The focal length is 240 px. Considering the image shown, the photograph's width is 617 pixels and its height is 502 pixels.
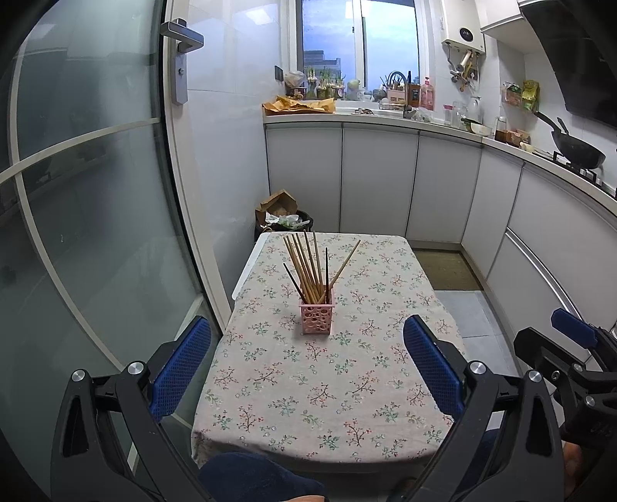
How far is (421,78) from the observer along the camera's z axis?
1.313 meters

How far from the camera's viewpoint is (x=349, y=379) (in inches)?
17.42

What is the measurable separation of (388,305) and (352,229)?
0.803 metres

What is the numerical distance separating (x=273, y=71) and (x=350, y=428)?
1.622 metres

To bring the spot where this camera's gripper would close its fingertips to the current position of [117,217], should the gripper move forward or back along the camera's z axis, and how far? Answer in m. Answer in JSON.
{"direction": "forward", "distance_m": 0.119}

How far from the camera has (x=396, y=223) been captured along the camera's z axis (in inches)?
51.66

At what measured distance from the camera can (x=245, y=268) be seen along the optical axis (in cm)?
78.1

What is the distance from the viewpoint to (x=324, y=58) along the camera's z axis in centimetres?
136.2

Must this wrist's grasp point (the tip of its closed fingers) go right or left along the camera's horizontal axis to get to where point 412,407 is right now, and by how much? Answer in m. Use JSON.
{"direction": "right", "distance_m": 0.208}

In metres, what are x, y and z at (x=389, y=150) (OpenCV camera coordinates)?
(0.417, -0.526, 1.097)

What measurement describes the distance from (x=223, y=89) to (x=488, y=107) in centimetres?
165.8

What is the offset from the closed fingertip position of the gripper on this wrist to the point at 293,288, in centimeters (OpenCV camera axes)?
(-4.4, 6.9, 56.2)

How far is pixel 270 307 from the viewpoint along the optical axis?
0.623 metres

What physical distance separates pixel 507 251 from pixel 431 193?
0.539 m

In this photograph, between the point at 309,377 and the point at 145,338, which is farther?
the point at 309,377

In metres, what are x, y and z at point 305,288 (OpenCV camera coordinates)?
(-0.007, 0.082, 0.546)

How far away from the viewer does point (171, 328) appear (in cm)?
37.3

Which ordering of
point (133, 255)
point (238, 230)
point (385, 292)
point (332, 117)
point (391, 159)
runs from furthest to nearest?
point (391, 159), point (332, 117), point (238, 230), point (385, 292), point (133, 255)

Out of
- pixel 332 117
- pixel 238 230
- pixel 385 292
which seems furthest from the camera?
pixel 332 117

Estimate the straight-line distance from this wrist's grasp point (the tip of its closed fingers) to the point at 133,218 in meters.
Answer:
0.315

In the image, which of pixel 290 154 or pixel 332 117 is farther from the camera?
pixel 290 154

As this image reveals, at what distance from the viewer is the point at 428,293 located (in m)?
0.648

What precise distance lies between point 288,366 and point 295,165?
1.026 metres

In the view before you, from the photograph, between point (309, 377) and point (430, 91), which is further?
point (430, 91)

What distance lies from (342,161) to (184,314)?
3.437 ft

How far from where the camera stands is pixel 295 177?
1247mm

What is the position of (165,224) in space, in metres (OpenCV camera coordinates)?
(-0.252, -0.050, 0.362)
